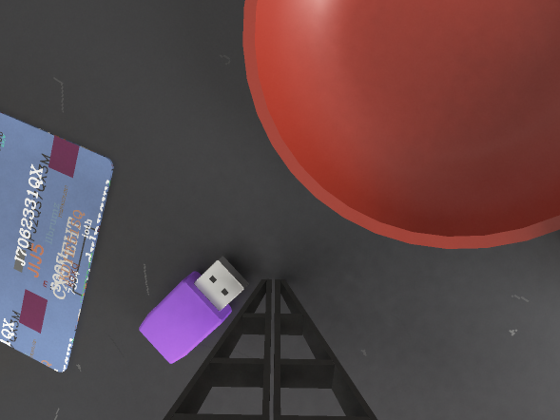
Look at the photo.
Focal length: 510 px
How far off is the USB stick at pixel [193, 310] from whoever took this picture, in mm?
156 mm

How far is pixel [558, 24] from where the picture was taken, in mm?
118 mm

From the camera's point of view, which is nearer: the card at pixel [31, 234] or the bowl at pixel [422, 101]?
the bowl

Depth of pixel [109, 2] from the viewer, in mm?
151 mm

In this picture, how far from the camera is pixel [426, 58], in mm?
127 mm

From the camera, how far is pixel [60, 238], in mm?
175 mm

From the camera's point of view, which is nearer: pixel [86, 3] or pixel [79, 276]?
pixel [86, 3]

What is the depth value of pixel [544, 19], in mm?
118 mm

